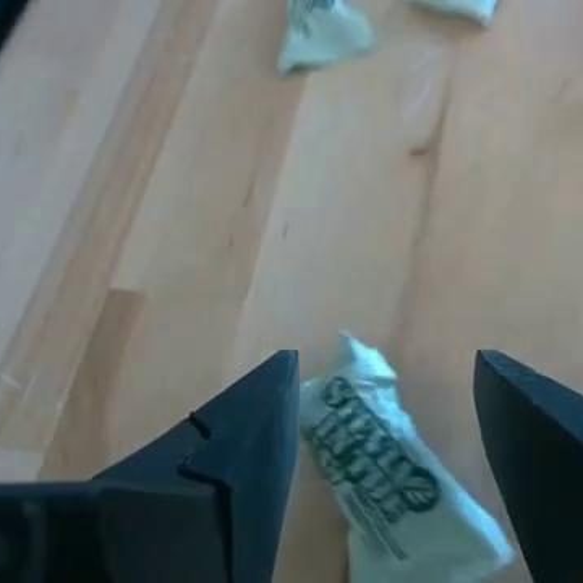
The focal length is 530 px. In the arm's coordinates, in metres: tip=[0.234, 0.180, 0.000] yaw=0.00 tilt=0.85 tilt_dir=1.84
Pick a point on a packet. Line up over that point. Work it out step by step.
Packet: pixel (327, 38)
Where the gripper would land: (411, 391)
Offset right in the image ≈ -0.019 m
Offset up in the image ≈ 0.113 m
Image right, in the arm's axes = (cos(yaw), sin(yaw)) = (cos(0.00), sin(0.00)) = (1.000, 0.000)
Image up, in the arm's axes = (-sin(yaw), cos(yaw)) = (0.000, 1.000)
Move = offset right × image right + offset up × image up = -0.019 × (1.000, 0.000) + 0.113 × (0.000, 1.000) = (-0.019, 0.113) m
Goal = tip + move = (0.234, 0.180) + (-0.019, 0.113) = (0.215, 0.293) m
Distance to move = √((-0.019)² + 0.113²) = 0.115 m
Already lined up (within 0.02 m)? 0.115 ≥ 0.02, so no
